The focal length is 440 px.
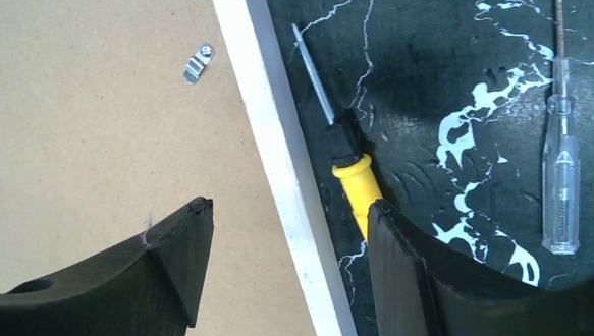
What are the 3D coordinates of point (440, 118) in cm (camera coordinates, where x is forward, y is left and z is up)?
(19.5, -6.4, 2.2)

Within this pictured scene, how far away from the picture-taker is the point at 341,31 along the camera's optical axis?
0.631 ft

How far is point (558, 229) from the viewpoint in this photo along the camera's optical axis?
0.614 feet

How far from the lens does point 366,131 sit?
0.209 meters

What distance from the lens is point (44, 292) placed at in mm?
73

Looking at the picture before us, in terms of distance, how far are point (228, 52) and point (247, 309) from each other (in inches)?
6.15

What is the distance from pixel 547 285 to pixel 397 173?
0.301 ft

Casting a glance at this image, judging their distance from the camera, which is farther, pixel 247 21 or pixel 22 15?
pixel 22 15

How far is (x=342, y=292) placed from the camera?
25.0cm

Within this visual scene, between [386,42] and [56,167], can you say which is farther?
[56,167]

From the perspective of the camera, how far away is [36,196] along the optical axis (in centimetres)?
29.2

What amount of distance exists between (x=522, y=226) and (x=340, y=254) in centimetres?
9.3

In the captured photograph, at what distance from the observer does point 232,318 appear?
0.281 m

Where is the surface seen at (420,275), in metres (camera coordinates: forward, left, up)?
(0.081, -0.023, -0.020)

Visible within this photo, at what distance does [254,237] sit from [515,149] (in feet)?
0.459

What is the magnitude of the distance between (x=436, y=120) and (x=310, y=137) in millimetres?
61

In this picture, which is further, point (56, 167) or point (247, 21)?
point (56, 167)

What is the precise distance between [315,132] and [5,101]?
0.619 feet

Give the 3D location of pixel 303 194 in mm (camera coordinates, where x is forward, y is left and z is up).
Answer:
(215, -3, -13)

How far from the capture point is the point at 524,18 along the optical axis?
0.548 feet

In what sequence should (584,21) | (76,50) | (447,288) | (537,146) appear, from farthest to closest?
(76,50) → (537,146) → (584,21) → (447,288)

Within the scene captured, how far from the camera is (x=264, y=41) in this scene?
191 mm

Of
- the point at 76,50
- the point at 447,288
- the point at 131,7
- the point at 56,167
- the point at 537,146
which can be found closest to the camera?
the point at 447,288
